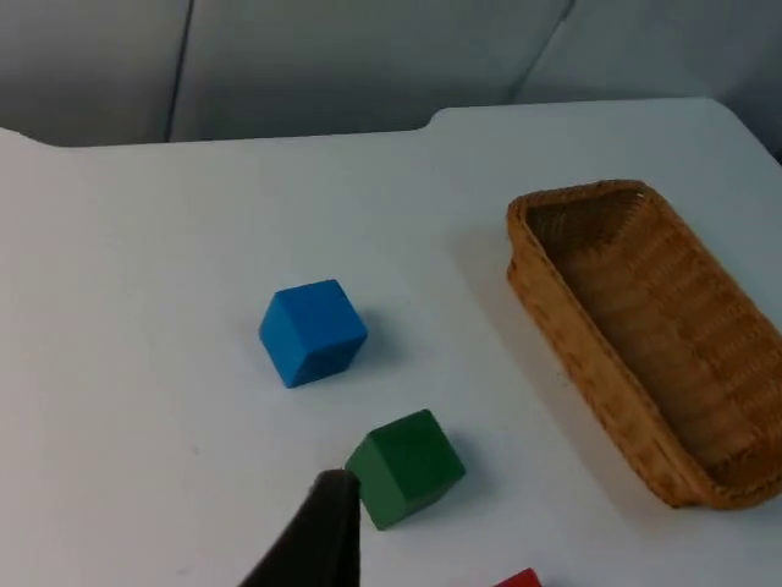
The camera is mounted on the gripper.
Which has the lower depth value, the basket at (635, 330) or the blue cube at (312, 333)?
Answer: The blue cube
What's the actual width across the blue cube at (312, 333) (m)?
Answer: 0.069 metres
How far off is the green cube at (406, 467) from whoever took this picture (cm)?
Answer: 46.0 centimetres
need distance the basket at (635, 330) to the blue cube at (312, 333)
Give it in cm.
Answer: 33.3 centimetres
